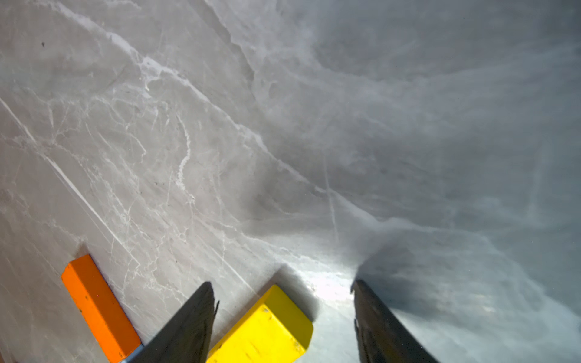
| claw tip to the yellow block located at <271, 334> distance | 2.5 cm. |
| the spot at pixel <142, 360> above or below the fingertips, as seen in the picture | Below. |
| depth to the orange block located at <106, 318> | 16.9 cm. |
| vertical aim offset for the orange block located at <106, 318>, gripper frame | Down: 8.6 cm. |
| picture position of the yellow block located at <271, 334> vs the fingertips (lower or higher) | Lower. |
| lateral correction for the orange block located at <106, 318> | Left. |
